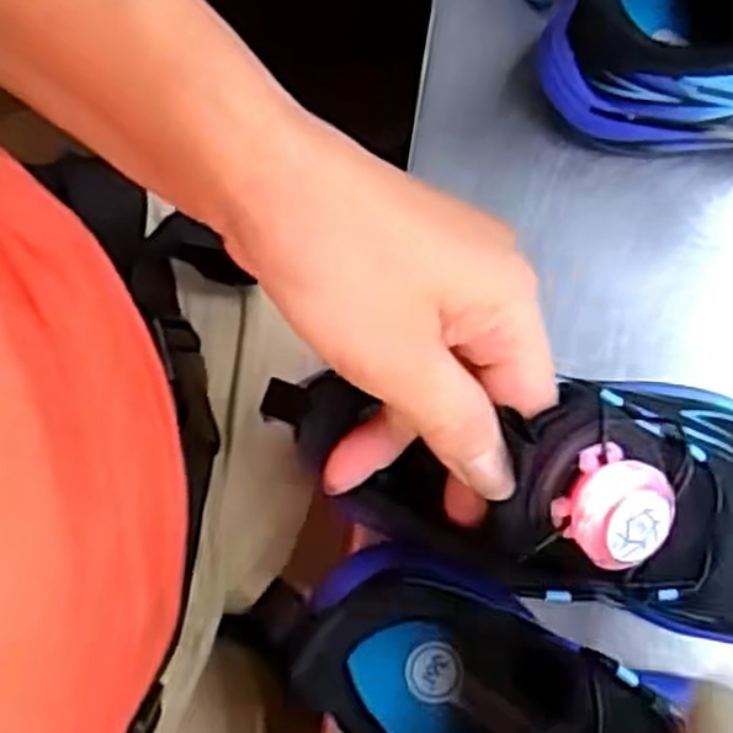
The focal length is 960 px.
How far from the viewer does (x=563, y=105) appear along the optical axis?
0.374m

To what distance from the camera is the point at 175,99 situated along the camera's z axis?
235 millimetres

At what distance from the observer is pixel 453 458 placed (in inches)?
10.52

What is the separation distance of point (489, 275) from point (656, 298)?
16.0 cm

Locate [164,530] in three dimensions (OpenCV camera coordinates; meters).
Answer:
(-0.070, 0.057, 0.361)

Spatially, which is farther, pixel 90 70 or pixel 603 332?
pixel 603 332

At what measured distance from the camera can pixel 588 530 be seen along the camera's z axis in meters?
0.265

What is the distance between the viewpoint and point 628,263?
385 mm

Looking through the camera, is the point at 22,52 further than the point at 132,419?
No

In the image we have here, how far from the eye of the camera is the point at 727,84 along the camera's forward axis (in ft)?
1.085

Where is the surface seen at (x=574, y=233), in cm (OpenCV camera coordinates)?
(8.7, -5.6, 39.2)

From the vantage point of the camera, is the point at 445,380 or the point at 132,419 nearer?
the point at 445,380

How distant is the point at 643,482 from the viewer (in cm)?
26.1

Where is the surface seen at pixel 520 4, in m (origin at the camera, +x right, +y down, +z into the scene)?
(0.068, -0.161, 0.410)

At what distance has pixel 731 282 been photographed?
14.99 inches

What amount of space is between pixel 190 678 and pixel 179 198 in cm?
24.4

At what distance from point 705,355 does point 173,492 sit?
212 mm

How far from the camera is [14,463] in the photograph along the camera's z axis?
10.33 inches

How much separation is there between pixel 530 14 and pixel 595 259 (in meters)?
0.115

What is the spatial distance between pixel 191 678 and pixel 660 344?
0.242 meters

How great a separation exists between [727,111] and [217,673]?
0.335 metres

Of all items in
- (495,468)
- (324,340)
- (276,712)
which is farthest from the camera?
(276,712)

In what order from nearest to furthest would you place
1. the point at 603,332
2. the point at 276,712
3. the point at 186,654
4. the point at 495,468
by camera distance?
1. the point at 495,468
2. the point at 603,332
3. the point at 186,654
4. the point at 276,712
